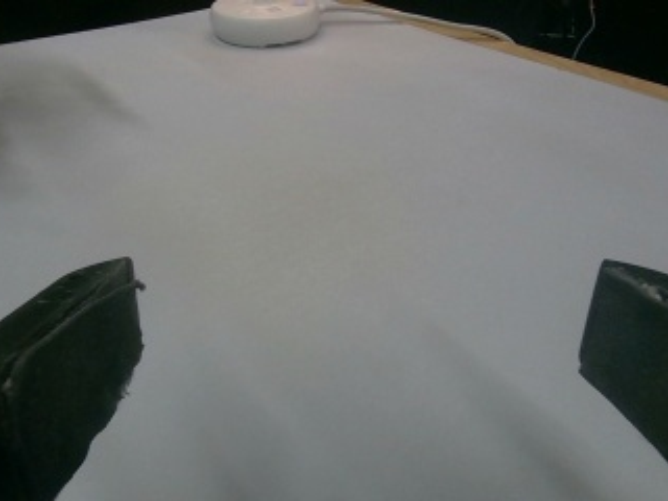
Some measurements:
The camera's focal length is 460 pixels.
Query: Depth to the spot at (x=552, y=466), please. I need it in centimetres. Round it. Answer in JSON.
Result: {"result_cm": 15}
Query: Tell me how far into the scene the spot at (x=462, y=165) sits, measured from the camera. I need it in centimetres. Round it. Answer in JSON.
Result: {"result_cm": 30}
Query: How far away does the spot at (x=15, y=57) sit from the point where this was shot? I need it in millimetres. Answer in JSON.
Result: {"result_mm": 438}
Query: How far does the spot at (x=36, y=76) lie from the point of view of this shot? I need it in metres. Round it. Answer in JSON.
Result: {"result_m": 0.40}
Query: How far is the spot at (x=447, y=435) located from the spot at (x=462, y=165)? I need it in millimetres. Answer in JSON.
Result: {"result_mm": 186}
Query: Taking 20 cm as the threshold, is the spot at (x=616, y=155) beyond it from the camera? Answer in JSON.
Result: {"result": true}
